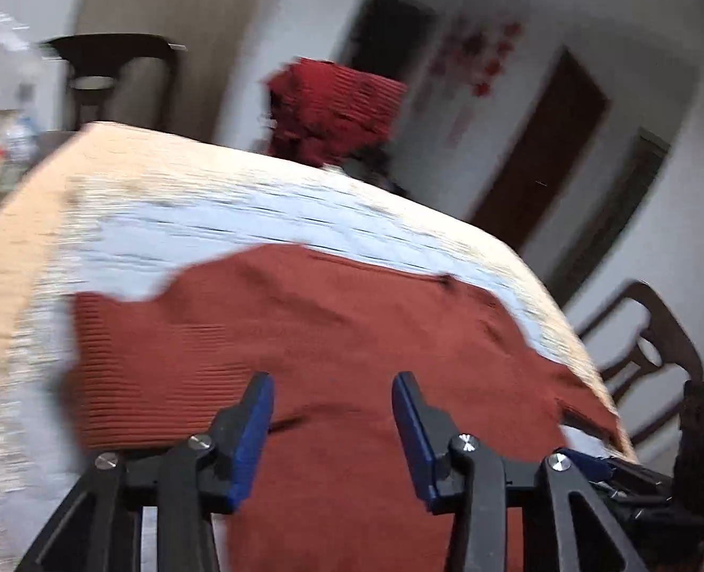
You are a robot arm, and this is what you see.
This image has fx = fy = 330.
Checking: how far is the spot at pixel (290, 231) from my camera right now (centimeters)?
35.6 cm
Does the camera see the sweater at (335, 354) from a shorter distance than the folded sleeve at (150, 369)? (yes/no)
no
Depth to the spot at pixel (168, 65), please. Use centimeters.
48.8 cm
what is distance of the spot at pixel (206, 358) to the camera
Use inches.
7.1 in
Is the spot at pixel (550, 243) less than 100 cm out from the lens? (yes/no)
no
